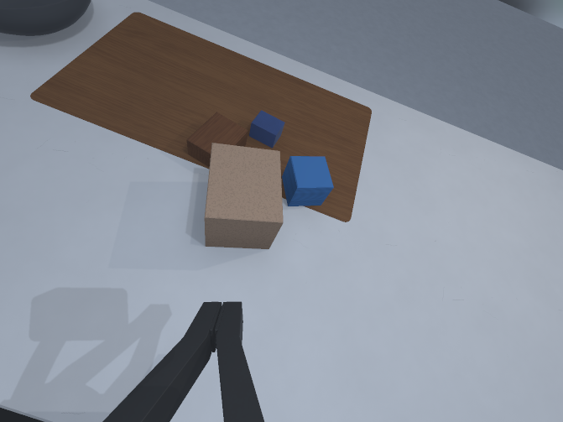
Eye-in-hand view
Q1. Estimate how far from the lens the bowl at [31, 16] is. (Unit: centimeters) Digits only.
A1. 33.6

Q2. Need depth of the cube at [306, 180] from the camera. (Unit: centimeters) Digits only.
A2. 32.2

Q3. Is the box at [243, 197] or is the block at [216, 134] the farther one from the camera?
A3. block

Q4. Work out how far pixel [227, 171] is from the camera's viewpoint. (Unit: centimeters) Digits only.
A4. 27.1

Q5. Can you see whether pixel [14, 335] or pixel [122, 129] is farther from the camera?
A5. pixel [122, 129]

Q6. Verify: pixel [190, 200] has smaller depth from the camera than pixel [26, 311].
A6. no

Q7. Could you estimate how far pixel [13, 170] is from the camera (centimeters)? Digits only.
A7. 29.6

